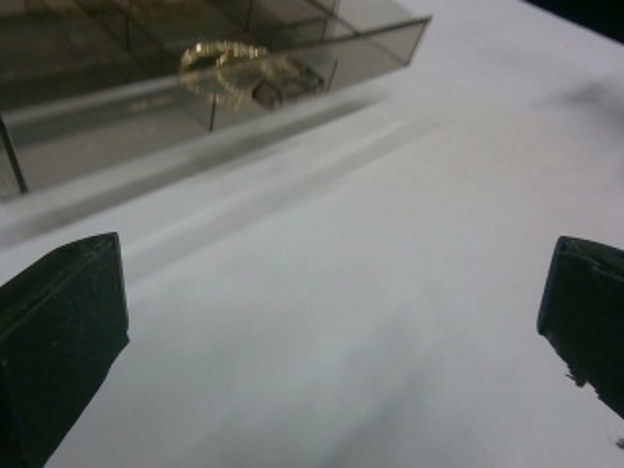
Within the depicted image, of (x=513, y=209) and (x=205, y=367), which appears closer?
(x=205, y=367)

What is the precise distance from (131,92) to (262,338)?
93 mm

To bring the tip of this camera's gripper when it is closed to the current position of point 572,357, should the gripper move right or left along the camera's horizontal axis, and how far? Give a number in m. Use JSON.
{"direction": "right", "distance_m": 0.042}

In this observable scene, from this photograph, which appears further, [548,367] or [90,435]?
[548,367]

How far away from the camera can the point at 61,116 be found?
11.9 centimetres

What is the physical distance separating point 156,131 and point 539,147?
0.259 metres

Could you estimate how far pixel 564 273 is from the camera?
8.0 centimetres

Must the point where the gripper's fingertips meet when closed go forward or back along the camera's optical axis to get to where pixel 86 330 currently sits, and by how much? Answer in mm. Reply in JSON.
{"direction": "back", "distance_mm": 41}

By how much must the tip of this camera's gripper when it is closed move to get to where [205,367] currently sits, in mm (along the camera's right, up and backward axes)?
(-40, -38, -25)

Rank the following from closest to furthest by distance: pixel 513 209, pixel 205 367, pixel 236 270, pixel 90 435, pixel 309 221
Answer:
pixel 90 435 → pixel 205 367 → pixel 236 270 → pixel 309 221 → pixel 513 209

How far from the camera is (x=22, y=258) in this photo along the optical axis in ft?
0.485

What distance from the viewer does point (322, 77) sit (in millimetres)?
198

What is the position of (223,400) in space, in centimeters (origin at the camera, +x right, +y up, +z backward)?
(-2.8, -5.3, -13.2)

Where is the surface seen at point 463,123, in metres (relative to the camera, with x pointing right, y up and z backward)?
(0.103, 0.076, -0.294)

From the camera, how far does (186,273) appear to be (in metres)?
0.161

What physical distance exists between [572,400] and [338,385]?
9.2cm

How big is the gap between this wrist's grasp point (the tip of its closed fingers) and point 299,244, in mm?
72

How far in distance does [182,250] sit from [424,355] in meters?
0.102

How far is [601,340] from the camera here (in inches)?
2.84

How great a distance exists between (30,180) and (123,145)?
0.031 m

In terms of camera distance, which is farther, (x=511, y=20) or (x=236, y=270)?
(x=511, y=20)

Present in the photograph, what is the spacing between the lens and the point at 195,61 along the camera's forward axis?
212mm

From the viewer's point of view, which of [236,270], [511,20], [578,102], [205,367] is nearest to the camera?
[205,367]

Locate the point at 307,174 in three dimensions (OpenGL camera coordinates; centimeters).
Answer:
(-0.3, 3.1, -21.8)

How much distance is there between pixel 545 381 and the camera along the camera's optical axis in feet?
0.547

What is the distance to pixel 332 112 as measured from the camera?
266 mm

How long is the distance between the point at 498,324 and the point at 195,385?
125 millimetres
